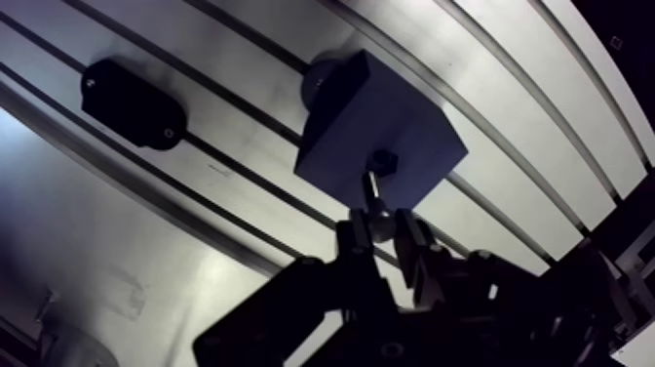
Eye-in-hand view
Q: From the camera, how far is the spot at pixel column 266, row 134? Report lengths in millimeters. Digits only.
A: 287
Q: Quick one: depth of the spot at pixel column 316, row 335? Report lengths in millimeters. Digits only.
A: 402
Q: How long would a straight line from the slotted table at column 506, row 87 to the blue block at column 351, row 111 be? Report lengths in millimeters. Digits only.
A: 138
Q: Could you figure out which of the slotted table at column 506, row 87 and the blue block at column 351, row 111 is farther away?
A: slotted table
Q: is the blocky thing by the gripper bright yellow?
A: no, it's dark blue
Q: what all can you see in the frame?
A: block, oval part, gripper, slotted surface
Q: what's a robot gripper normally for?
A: grasping and moving objects
